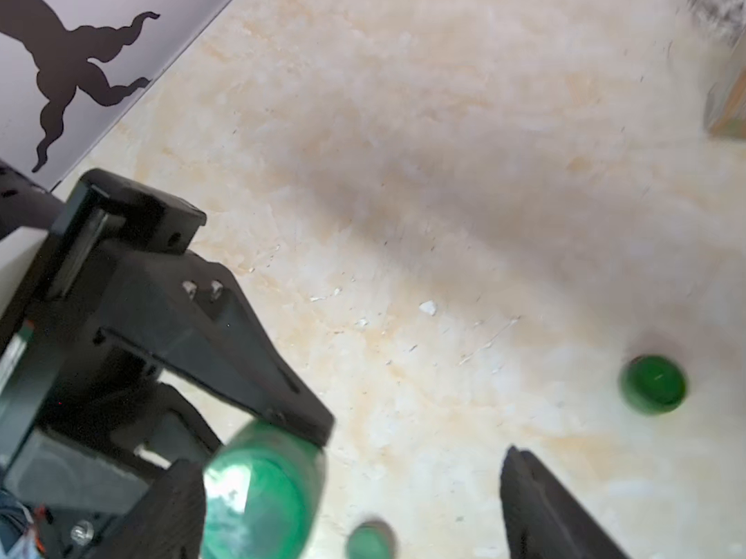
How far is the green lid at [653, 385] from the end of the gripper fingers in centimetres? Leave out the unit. 27.7
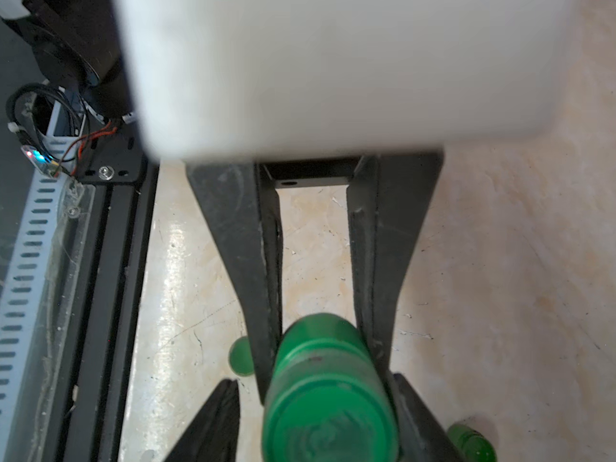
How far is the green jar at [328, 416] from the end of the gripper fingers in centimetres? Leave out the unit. 1.8
